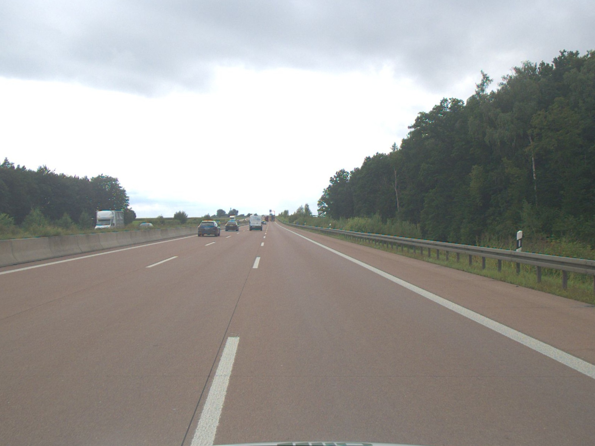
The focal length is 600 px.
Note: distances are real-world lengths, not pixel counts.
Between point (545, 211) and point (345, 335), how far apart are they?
74841 millimetres

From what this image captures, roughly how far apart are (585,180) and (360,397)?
8167 centimetres

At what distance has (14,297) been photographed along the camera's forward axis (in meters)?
11.8

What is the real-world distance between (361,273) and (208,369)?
12223 millimetres

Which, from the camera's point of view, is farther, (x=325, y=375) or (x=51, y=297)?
(x=51, y=297)

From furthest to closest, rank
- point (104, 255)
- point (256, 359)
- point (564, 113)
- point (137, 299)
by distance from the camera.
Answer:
point (564, 113) > point (104, 255) > point (137, 299) > point (256, 359)

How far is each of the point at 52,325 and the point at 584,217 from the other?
65850 millimetres

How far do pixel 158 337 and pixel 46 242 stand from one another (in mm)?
17612

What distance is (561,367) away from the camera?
647 centimetres

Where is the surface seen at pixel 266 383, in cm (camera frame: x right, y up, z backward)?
(-30, -145, -571)

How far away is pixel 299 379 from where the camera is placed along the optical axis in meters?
5.85

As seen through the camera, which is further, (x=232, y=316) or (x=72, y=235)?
(x=72, y=235)

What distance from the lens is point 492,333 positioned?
8357mm

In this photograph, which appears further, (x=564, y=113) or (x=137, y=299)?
(x=564, y=113)

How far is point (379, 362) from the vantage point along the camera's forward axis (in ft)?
21.5

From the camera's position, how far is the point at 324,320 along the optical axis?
30.9 ft

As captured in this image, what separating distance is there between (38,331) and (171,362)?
275 cm

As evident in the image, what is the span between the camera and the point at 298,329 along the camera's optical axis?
855cm

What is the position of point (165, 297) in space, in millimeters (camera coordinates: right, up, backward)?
(-2656, -1428, -12038)

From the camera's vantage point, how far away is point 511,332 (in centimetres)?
846

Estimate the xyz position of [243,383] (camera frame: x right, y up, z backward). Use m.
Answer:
(-0.51, -1.44, -5.67)

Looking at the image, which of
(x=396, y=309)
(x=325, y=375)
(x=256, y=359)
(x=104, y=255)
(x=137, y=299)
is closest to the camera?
(x=325, y=375)

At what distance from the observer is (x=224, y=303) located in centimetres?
1126
